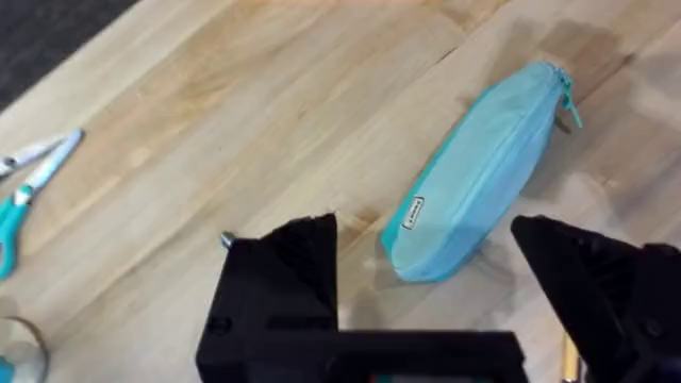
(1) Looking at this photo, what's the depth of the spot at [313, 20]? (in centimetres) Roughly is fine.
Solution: That's 46cm.
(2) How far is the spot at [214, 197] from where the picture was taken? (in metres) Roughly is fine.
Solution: It's roughly 0.44m from the lens.
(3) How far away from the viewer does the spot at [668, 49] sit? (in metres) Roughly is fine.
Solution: Somewhere near 0.41m.
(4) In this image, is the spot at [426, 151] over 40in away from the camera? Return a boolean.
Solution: False
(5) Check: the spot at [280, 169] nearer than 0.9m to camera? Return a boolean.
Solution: True
